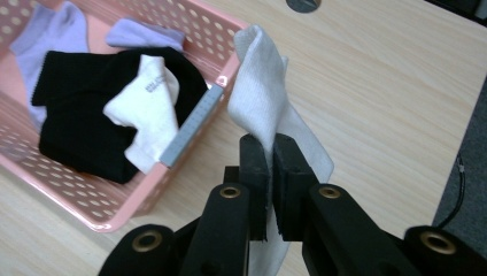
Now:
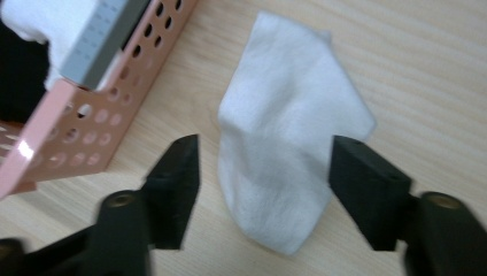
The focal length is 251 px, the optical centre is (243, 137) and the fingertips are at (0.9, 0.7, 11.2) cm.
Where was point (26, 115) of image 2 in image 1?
[109, 174]
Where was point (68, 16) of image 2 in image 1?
[152, 116]
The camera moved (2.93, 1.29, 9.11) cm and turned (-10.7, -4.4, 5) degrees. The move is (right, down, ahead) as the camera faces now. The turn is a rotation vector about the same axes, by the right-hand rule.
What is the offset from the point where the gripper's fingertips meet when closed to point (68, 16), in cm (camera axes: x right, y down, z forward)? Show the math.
Same point in image 1: (152, 116)
Lens distortion: small
With the camera's turn undone = (152, 116) rotated by (10.7, 4.4, -5) degrees = (167, 76)
Disparity in x = 167 − 68 = 99 px
Pixels from centre = 167 − 243 = -76 px
Depth = (focal length × move right − pixels from centre × move ahead) ÷ disparity = (251 × 2.93 − (-76) × 9.11) ÷ 99 = (735.43 − (-692.36)) ÷ 99 = 1427.79 ÷ 99 = 14.4 cm
Right of the camera = (x − centre x) × depth ÷ focal length = (68 − 243) × 14.4 ÷ 251 = -10.0 cm
Down from the camera = (y − centre y) × depth ÷ focal length = (16 − 137) × 14.4 ÷ 251 = -6.9 cm
Offset = (right, down, depth) − fingertips = (-10.0, -6.9, 14.4) − (0.9, 0.7, 11.2) = (-10.9, -7.6, 3.2) cm
Between the fingers? no
